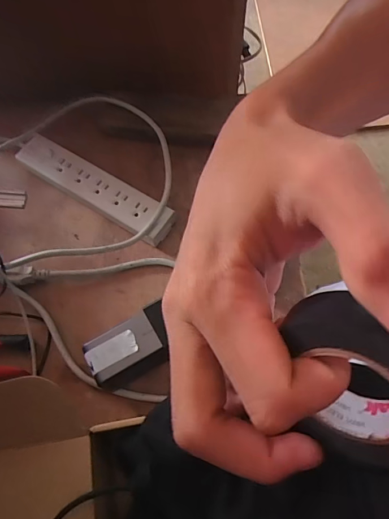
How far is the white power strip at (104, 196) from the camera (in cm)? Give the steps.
Endpoints: (24, 144), (168, 233)
Real size ≈ 23.1 cm
Apparent size = √((168 - 24)² + (233 - 144)²) = 169 px
Focal length ≈ 380 px
Distance from the camera = focal length × real size / apparent size = 380 × 23.1 / 169 = 51.9 cm
